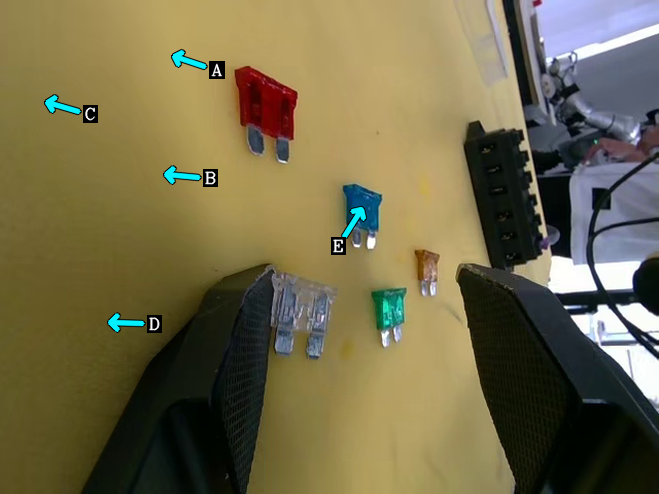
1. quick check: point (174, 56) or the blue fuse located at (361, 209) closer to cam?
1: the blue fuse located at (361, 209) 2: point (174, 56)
2
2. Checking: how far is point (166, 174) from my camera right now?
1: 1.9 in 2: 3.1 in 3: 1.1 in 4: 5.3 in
2
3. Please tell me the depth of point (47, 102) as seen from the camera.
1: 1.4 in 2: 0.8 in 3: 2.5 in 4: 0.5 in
3
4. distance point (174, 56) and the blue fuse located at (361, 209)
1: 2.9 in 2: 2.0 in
1
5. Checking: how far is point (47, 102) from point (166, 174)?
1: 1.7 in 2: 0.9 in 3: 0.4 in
2
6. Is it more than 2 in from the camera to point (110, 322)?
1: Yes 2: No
1
